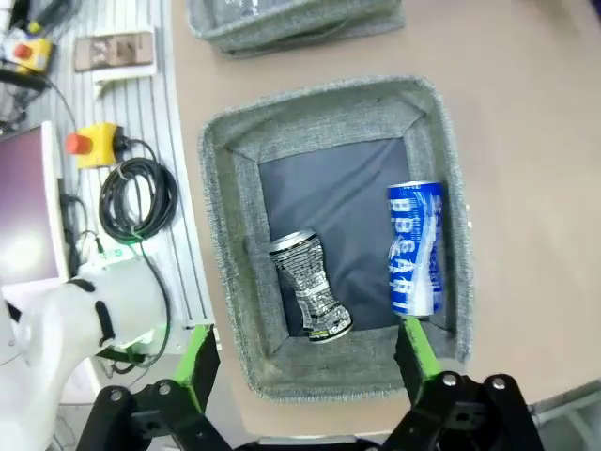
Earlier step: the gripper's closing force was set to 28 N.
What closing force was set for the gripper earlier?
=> The gripper's closing force was set to 28 N.
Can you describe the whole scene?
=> A grey fabric bin with two cans in it, one of them crushed, sits on a tan surface, with part of another fabric bin above it. On the left are a coiled cable, a yellow box with a red button, a screen and part of a white robot arm. Black gripper fingers with green parts reach in from the bottom edge.
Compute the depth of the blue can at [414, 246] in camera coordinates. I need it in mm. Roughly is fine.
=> 297 millimetres.
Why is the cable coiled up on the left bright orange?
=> The coiled cable on the left is actually black, not orange.
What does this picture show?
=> It shows a robot gripper's view of a grey fabric bin holding two drink cans, with cables and equipment off to the left.
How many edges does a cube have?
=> Twelve edges
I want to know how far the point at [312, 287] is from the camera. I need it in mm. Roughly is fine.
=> 329 millimetres.
